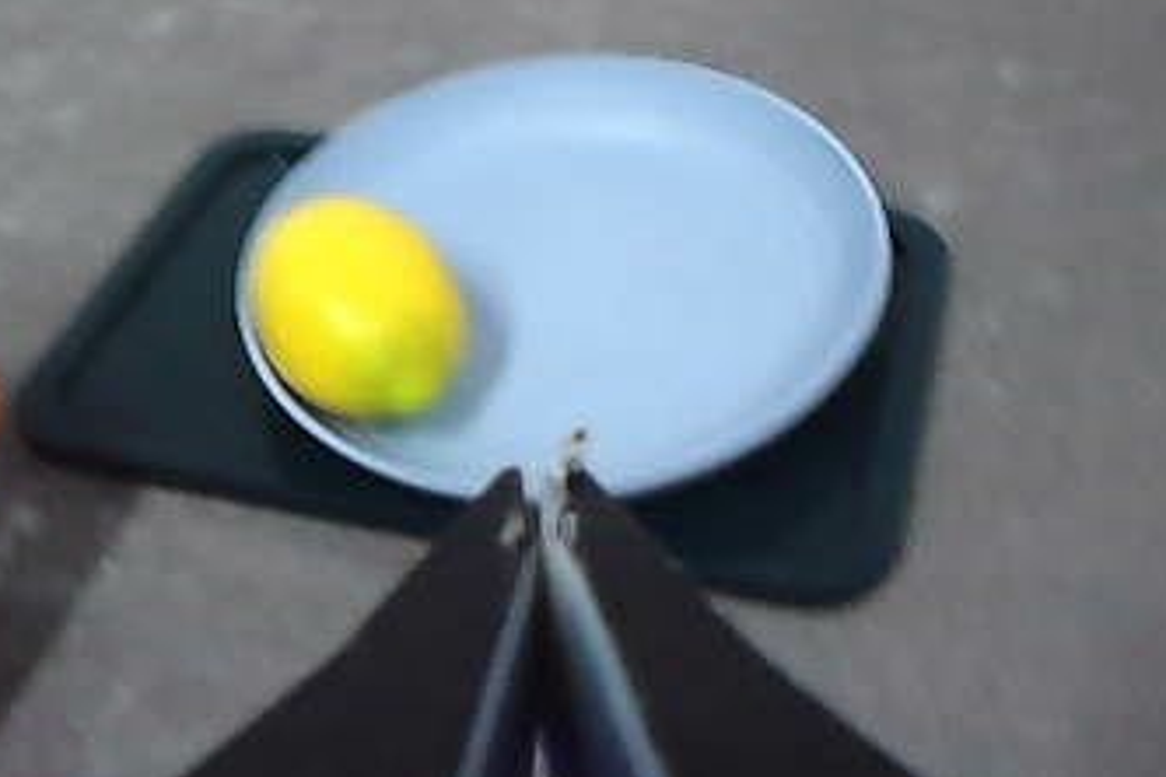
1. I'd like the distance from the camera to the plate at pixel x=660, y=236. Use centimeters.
51.8
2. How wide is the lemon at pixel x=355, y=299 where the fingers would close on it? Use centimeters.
6.0
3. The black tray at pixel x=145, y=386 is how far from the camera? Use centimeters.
49.0
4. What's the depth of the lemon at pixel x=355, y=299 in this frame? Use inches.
17.3
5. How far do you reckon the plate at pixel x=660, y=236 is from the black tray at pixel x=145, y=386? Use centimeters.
17.1
